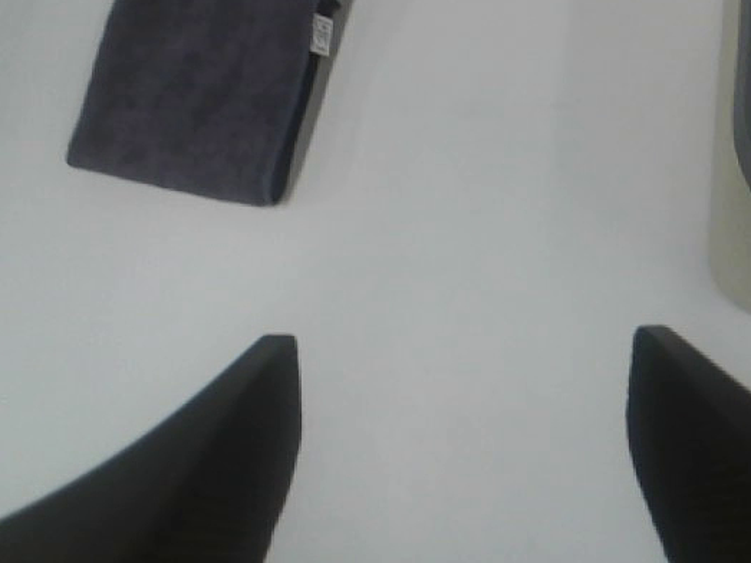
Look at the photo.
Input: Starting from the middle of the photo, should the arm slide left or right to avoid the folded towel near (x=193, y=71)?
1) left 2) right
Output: 2)
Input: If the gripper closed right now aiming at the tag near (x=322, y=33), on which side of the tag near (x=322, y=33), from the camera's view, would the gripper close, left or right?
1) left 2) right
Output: 2)
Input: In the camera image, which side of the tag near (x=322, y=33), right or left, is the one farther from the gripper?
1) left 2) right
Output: 1)
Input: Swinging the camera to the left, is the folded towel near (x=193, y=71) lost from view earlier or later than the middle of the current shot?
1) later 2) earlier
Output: 1)
